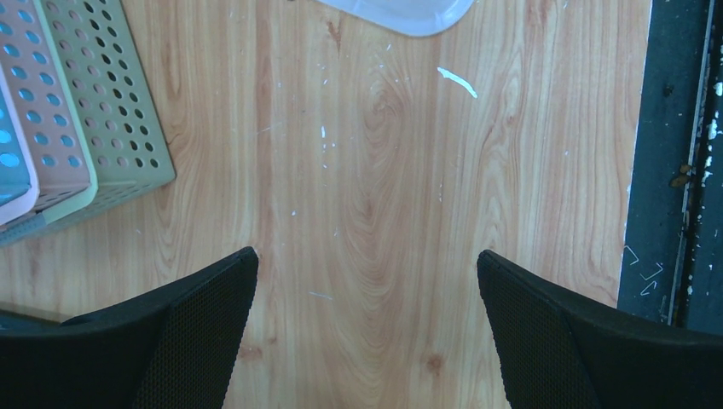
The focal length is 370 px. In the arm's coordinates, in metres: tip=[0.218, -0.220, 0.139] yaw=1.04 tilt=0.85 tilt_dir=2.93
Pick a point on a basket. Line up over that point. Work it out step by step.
Basket: pixel (101, 78)
Spot straight below the gripper: (426, 221)
Error right in the image ≈ -0.246 m
Error up in the image ≈ 0.105 m
Image right, in the arm's axes = (cos(yaw), sin(yaw)) = (cos(1.04), sin(1.04)) = (0.506, 0.862)
Image up, in the arm's axes = (-sin(yaw), cos(yaw)) = (-0.862, 0.506)
Move = error right * image right + error up * image up = -0.246 * (0.506, 0.862) + 0.105 * (-0.862, 0.506) = (-0.215, -0.159) m
Goal = tip + move = (0.218, -0.220) + (-0.215, -0.159) = (0.003, -0.379) m
Distance to move = sqrt((-0.215)^2 + (-0.159)^2) = 0.267 m
Lined up already (within 0.02 m)? 0.267 >= 0.02, so no
